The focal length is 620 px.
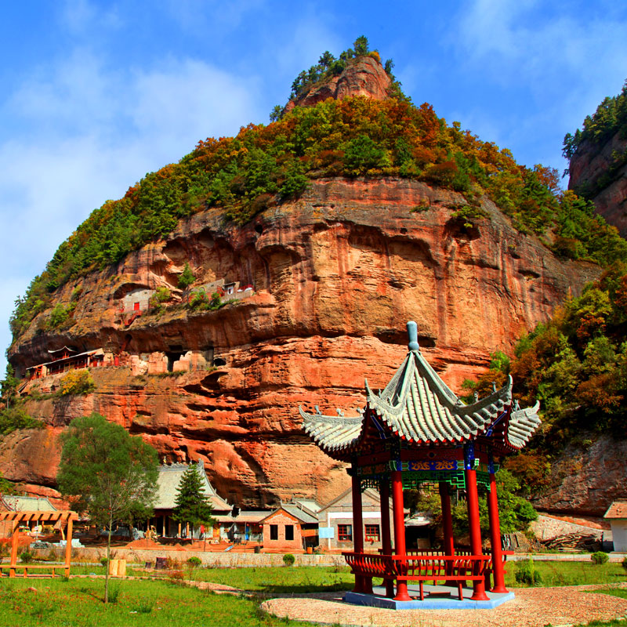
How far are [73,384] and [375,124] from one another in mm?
33293

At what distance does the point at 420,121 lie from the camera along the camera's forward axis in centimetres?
5722

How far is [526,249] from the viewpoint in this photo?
50.8 metres

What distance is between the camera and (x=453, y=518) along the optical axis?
95.7ft

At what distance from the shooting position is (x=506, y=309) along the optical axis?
48.3m

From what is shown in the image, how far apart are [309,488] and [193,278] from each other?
2210 centimetres

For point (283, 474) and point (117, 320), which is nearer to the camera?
point (283, 474)

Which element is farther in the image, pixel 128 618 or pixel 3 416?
pixel 3 416

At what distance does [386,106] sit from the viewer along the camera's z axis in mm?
59094

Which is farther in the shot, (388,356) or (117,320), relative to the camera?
(117,320)

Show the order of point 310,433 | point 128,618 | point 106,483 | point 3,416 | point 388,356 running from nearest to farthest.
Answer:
point 128,618
point 310,433
point 106,483
point 388,356
point 3,416

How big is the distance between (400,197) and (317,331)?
12.6 meters

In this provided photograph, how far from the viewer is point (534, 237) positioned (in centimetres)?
5291

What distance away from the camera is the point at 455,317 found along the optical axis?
45875mm

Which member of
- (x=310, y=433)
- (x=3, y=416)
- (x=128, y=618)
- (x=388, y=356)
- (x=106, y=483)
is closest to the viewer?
(x=128, y=618)

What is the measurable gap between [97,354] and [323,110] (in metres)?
29.9

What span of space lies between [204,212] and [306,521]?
29.4m

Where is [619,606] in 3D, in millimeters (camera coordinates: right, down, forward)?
(6594, 6307, 13352)

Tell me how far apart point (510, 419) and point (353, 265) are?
94.4 feet

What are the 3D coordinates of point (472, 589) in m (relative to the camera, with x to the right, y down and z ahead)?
(4.12, 7.17, 16.09)

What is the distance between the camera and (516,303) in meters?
48.9

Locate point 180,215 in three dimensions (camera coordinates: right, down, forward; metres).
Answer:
(-11.86, -8.78, 55.31)

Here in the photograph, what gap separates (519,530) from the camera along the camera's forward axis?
1179 inches
